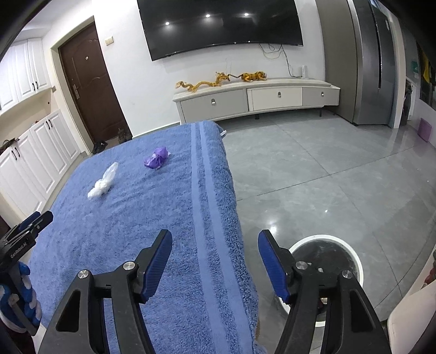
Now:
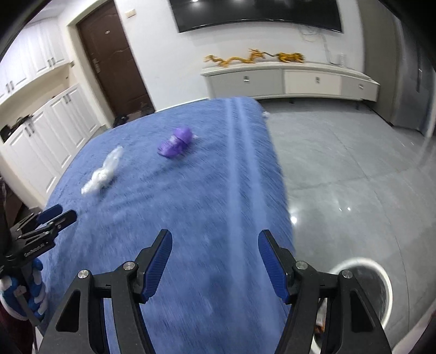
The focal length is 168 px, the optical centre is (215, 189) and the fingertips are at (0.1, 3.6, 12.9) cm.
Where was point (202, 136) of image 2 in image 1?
[174, 153]
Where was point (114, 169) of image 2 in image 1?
[112, 180]
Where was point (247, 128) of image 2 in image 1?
[205, 144]
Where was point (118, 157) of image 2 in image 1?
[115, 170]
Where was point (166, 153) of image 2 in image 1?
[151, 165]
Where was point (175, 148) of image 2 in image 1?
[156, 161]
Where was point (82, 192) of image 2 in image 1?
[88, 196]
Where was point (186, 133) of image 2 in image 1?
[163, 150]
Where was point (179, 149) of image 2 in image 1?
[159, 162]
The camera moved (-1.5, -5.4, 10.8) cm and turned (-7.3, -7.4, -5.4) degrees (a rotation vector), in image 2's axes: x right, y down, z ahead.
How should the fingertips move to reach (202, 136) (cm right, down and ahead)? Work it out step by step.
In image 1: (174, 153)
Lens distortion: small
Corrected for the turn = (174, 153) rotated by (7.3, 7.4, 5.4) degrees = (200, 128)
Disparity in y = 128 - 136 = -8 px, too small to triangulate
Depth ≈ 28.3 cm
Right of the camera ≈ -2.3 cm
Down from the camera ≈ -9.2 cm
Offset = (right, down, depth) - fingertips = (-2.3, -9.2, 28.3) - (0.1, 3.6, 12.9) = (-2.4, -12.8, 15.4) cm
Between the fingers? no
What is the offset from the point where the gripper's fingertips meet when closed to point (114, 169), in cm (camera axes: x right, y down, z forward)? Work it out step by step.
In image 1: (112, 180)
Lens distortion: too large to triangulate
Depth ≈ 26.2 cm
Right of the camera ≈ -18.1 cm
Down from the camera ≈ -3.6 cm
Offset = (right, down, depth) - fingertips = (-18.1, -3.6, 26.2) - (0.1, 3.6, 12.9) = (-18.2, -7.2, 13.3) cm
Between the fingers? no
